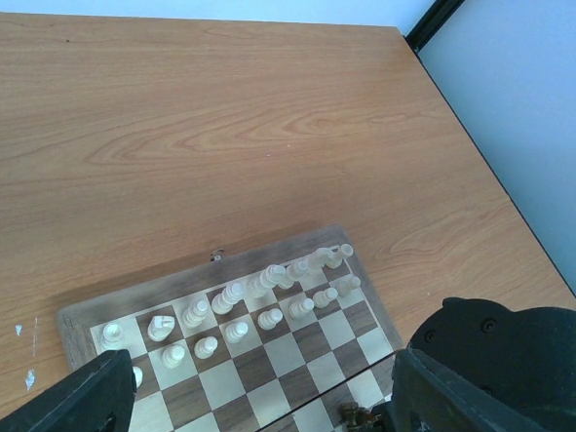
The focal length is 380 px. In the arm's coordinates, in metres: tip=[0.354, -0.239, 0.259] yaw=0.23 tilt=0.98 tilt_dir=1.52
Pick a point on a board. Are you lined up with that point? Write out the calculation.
Board: pixel (200, 409)
Where the gripper would land, going straight down: (147, 415)
Error right in the picture: about 0.038 m
Error up in the picture: about 0.005 m
Picture right, in the arm's axes = (cos(yaw), sin(yaw)) = (cos(0.23), sin(0.23)) = (0.974, 0.228)
Picture up, in the arm's axes = (-sin(yaw), cos(yaw)) = (-0.228, 0.974)
Move = error right * picture right + error up * picture up = 0.038 * (0.974, 0.228) + 0.005 * (-0.228, 0.974) = (0.036, 0.014) m
Goal = tip + move = (0.354, -0.239) + (0.036, 0.014) = (0.390, -0.225) m
Distance to move = sqrt(0.036^2 + 0.014^2) = 0.039 m
Lined up (within 0.02 m)? 0.039 >= 0.02, so no
